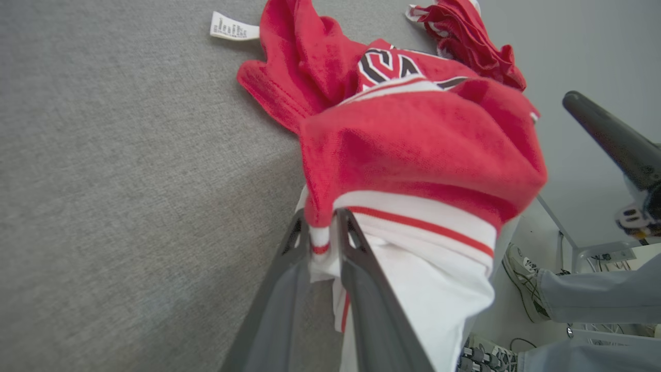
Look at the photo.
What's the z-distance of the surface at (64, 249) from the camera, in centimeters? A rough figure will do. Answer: Approximately 9 cm
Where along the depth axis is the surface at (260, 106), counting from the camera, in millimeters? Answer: Approximately 166 mm
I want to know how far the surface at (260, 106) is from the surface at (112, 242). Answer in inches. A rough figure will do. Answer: Approximately 4 in
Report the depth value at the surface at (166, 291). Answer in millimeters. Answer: Approximately 106 mm
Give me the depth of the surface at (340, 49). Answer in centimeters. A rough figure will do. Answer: Approximately 16 cm
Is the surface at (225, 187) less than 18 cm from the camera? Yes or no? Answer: Yes
